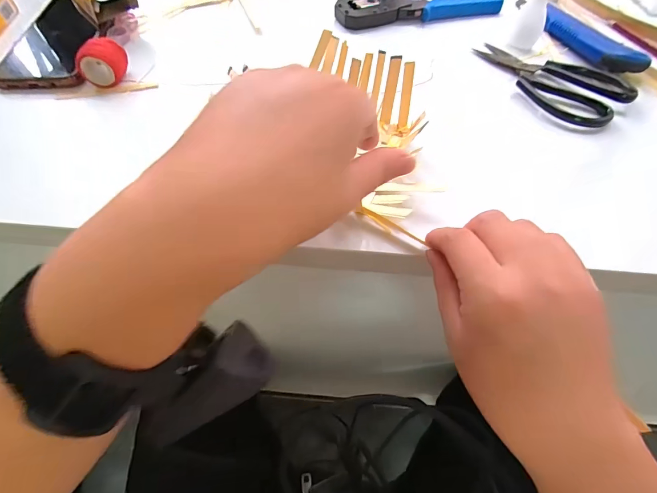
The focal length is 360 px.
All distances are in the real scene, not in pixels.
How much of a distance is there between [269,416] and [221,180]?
48.1 cm

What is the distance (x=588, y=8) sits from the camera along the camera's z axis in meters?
0.414

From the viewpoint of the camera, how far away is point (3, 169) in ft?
1.420

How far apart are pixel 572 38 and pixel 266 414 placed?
0.604 metres

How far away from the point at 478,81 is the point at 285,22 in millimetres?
224

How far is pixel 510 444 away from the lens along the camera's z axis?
0.185m

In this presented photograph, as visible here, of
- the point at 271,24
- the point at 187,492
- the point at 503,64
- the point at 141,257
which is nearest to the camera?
the point at 141,257

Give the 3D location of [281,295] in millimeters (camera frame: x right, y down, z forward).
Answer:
(-61, 64, 478)

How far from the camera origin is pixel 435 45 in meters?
0.378

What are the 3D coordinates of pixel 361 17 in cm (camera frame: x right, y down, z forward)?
(3.7, -24.9, 38.5)

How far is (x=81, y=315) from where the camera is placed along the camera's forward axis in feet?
0.452

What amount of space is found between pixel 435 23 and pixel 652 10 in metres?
0.273

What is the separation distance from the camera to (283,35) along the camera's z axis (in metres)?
0.396

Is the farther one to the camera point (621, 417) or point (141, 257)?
point (621, 417)

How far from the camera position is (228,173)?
0.144 m

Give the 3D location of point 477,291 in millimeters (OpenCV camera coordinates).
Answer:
(73, 22, 175)

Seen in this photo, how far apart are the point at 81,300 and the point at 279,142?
0.095 meters

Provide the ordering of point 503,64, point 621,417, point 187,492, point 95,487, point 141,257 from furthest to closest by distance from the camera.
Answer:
point 95,487 → point 187,492 → point 503,64 → point 621,417 → point 141,257

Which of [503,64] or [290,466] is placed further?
[290,466]

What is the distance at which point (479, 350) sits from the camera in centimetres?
18.1

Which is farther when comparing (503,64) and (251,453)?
(251,453)

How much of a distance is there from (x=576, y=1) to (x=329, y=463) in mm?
683

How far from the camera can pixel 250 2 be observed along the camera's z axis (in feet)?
1.380
